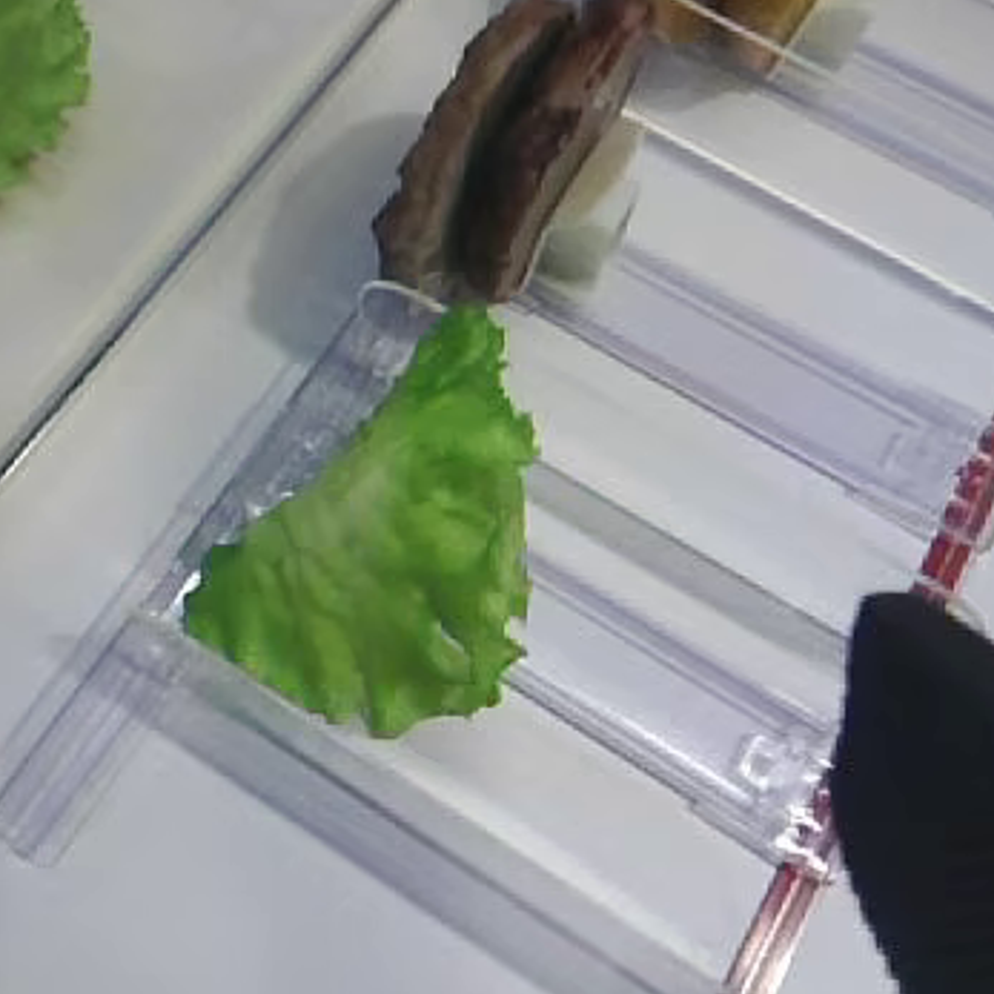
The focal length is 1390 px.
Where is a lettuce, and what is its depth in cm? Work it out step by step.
Location: (373, 594)
Edges: (327, 461), (520, 653)
Span in the image = √((520 - 327)² + (653 - 461)²) = 272 px
Real span ≈ 6.5 cm
Depth = focal length · real span / span in the image = 1390 · 6.5 / 272 = 33.2 cm
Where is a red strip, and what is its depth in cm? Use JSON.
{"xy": [769, 946], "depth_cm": 34.1}
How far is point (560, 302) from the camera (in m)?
0.42
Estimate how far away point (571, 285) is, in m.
0.41
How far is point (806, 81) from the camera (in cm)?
45.3
